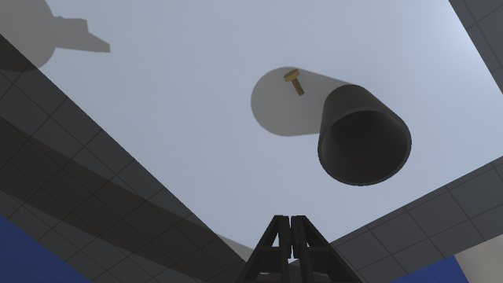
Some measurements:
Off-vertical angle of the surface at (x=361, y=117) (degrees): 90
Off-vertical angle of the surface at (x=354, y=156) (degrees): 8
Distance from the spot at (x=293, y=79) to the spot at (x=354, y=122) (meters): 0.074
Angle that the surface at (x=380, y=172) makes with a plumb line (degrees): 8
